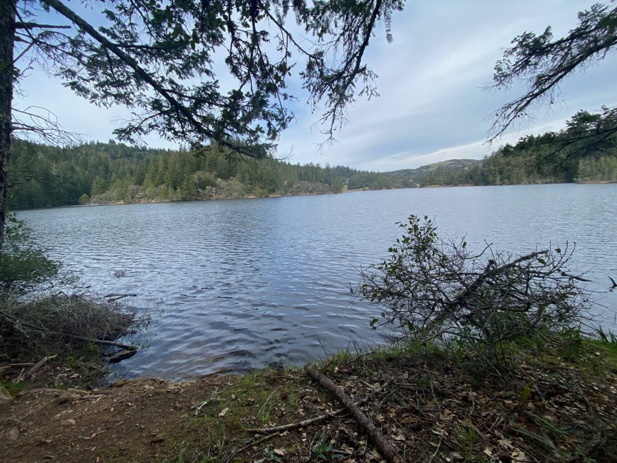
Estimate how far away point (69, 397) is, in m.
4.01
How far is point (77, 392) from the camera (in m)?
4.36
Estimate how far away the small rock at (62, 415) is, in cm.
352.3
